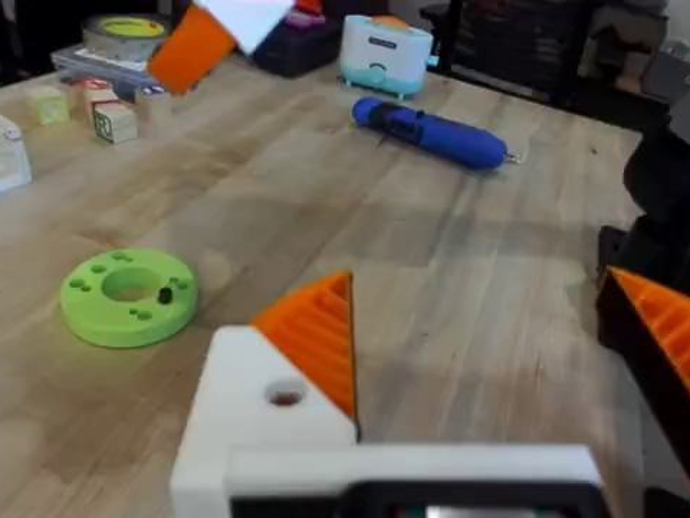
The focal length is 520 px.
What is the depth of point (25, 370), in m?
0.319
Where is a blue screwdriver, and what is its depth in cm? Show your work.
Location: (456, 141)
Edge pixels: (353, 112), (520, 161)
Apparent size = √((520 − 353)² + (161 − 112)²) = 174 px
Real size ≈ 23.0 cm
Depth = focal length × real size ÷ apparent size = 520 × 23.0 ÷ 174 = 68.7 cm
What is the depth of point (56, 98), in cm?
55.4
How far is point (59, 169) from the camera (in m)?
0.500
